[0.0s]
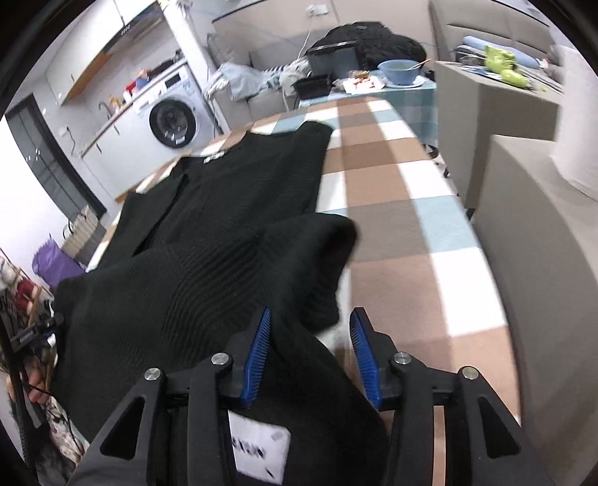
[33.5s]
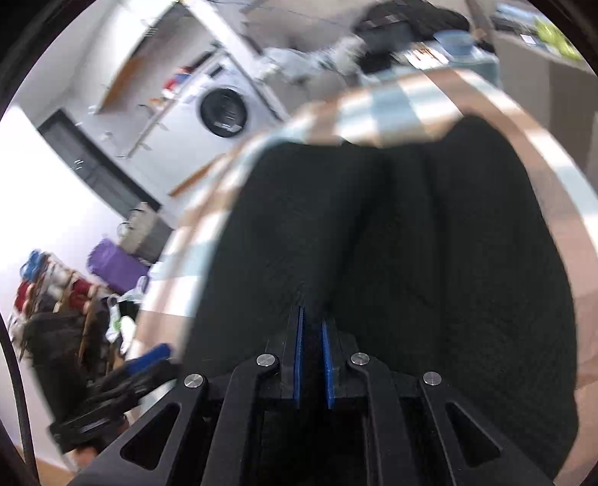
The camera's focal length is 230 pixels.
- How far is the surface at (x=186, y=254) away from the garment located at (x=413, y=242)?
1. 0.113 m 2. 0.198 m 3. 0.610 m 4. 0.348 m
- 4. 0.348 m
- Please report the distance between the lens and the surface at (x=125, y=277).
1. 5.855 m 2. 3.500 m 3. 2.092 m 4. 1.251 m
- 4. 1.251 m
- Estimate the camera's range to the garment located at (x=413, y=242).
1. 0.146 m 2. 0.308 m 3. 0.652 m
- 1. 0.146 m
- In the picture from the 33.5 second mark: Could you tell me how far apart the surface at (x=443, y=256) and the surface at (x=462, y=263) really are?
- 0.014 m
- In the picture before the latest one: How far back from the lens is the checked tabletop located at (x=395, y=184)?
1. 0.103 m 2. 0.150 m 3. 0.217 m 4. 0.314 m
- 3. 0.217 m
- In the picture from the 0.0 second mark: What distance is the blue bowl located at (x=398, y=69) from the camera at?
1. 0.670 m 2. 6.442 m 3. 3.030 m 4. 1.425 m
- 1. 0.670 m
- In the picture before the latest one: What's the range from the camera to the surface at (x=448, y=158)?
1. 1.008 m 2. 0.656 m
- 2. 0.656 m
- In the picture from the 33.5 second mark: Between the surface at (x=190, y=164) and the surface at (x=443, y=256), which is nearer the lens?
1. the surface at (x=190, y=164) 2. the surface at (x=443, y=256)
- 2. the surface at (x=443, y=256)
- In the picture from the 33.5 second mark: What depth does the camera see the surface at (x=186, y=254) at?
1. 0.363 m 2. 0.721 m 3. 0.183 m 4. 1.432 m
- 1. 0.363 m
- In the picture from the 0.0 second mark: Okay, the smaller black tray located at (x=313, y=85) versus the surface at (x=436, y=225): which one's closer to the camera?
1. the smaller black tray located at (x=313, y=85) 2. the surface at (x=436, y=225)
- 2. the surface at (x=436, y=225)
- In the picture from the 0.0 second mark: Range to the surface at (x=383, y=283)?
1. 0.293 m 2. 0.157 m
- 2. 0.157 m
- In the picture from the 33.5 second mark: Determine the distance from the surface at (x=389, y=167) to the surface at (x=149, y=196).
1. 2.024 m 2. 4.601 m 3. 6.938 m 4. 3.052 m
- 4. 3.052 m
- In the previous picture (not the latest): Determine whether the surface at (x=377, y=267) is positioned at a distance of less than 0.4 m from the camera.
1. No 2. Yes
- 2. Yes
